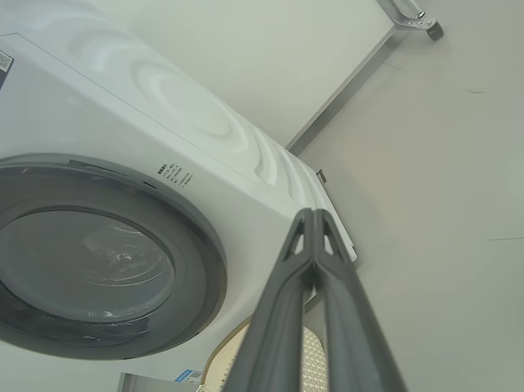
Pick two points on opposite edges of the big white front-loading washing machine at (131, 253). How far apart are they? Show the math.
Physical size ≈ 74.3 cm
Endpoints: (131, 34), (131, 372)
Apparent size = 372 − 34 = 338 px
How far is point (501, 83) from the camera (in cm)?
61.5
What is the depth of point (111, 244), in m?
0.506
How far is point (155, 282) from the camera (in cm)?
56.2
